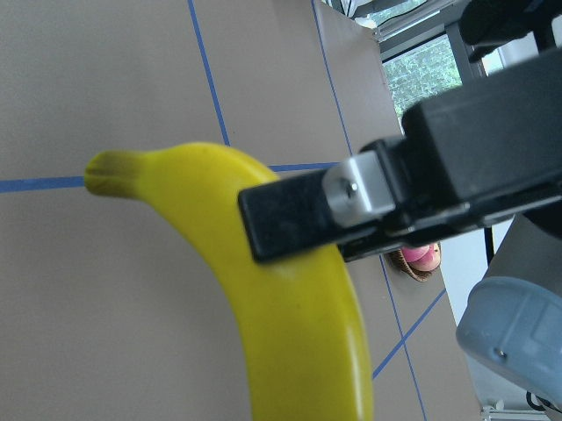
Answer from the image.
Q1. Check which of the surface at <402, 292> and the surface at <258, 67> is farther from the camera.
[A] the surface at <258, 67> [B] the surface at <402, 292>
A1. [B] the surface at <402, 292>

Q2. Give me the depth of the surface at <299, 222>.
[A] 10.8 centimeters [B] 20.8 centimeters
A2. [A] 10.8 centimeters

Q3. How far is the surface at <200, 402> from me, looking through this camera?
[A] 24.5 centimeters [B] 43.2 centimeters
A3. [B] 43.2 centimeters

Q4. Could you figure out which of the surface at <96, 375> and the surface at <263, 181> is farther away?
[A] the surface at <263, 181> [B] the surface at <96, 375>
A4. [B] the surface at <96, 375>

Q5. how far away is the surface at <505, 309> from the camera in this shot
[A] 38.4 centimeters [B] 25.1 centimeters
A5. [B] 25.1 centimeters

